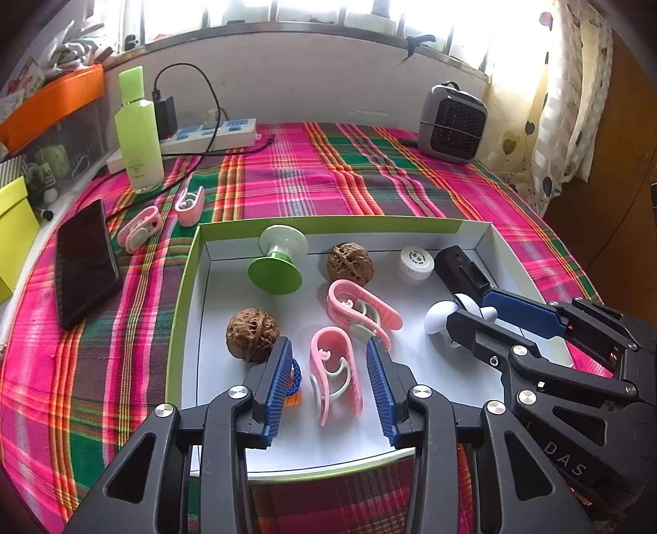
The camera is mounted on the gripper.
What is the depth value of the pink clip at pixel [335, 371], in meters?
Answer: 0.124 meters.
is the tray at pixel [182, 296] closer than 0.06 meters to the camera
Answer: No.
